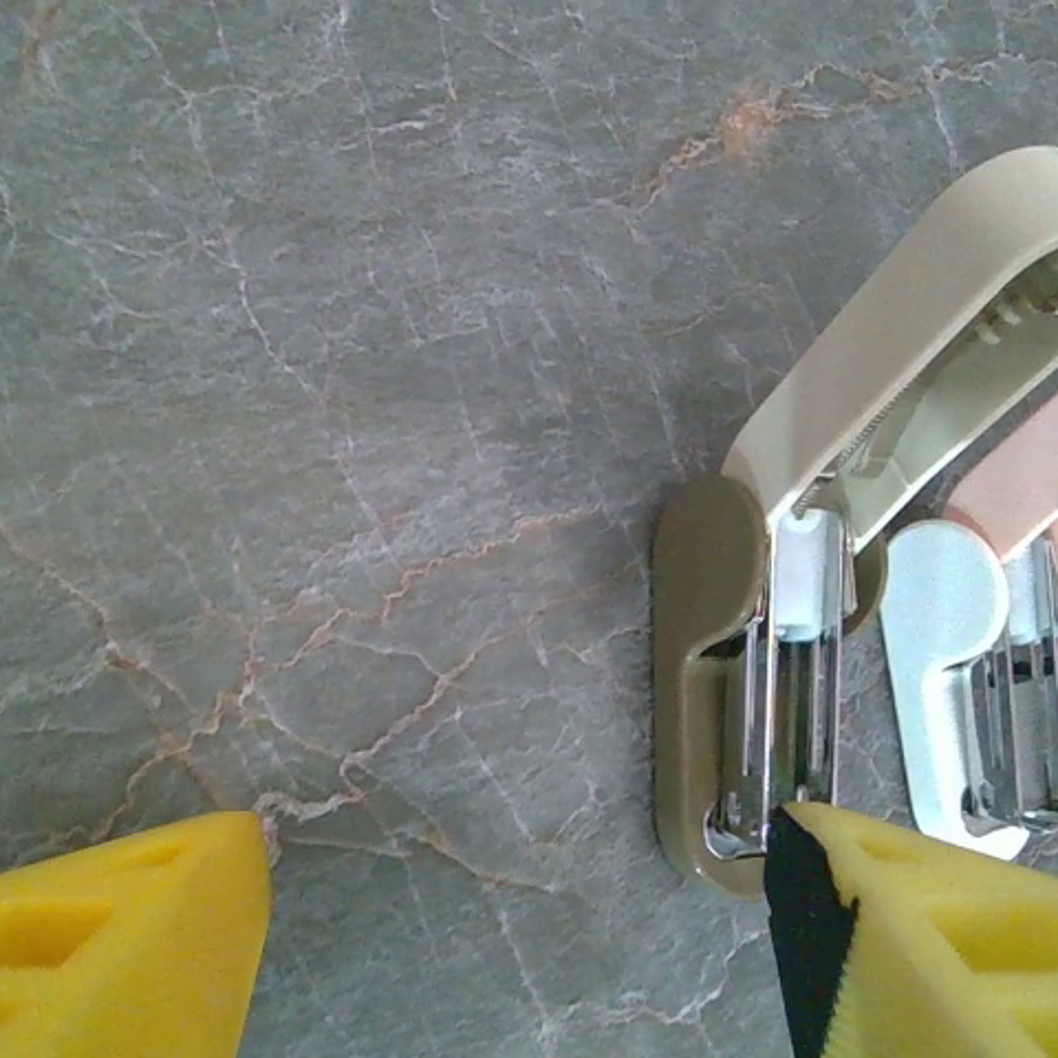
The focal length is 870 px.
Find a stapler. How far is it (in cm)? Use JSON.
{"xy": [1028, 254], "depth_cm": 9.5}
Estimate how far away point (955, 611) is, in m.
0.15
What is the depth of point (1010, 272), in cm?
9.6
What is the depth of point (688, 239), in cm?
16.0
